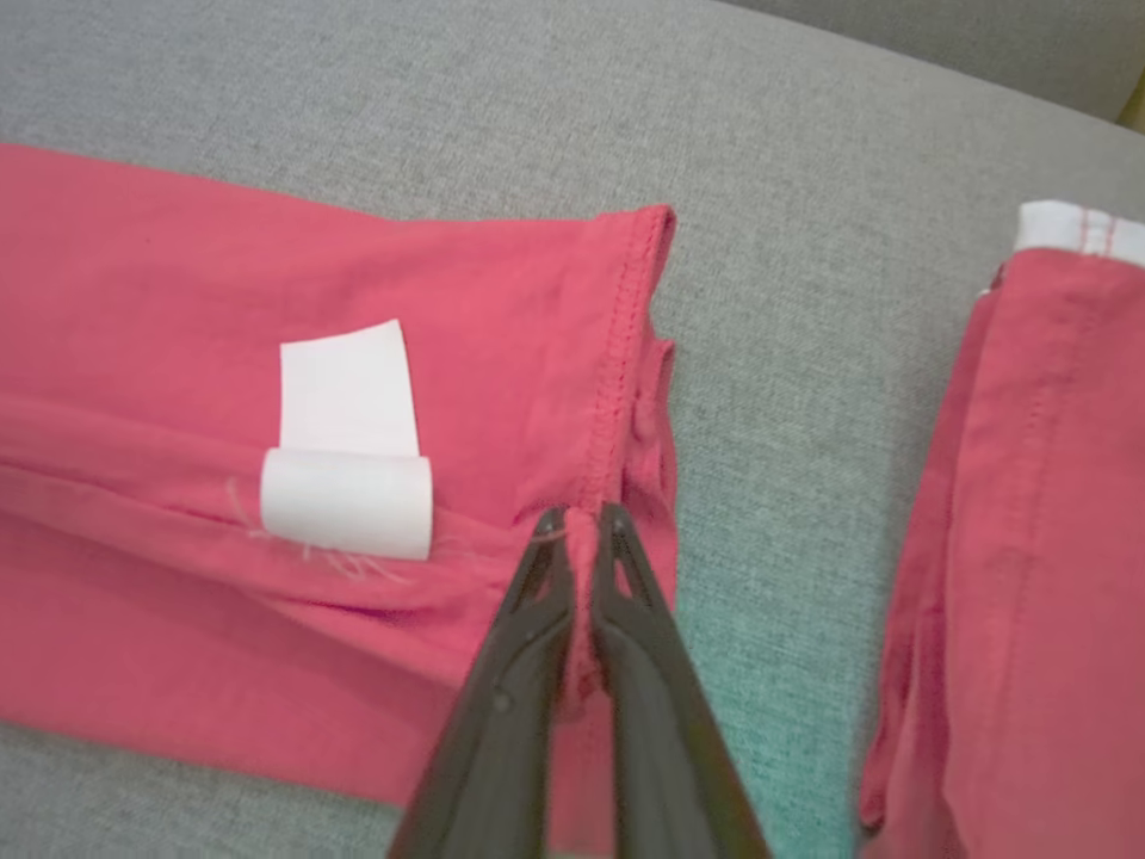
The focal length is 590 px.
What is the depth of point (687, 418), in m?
0.139
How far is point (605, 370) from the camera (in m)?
0.111
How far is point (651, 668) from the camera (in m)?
0.070
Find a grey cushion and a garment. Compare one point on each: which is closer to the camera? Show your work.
Grey cushion: at (847, 162), depth ≈ 17.8 cm
Garment: at (63, 296), depth ≈ 13.2 cm
Depths: 13.2 < 17.8
Closer: garment
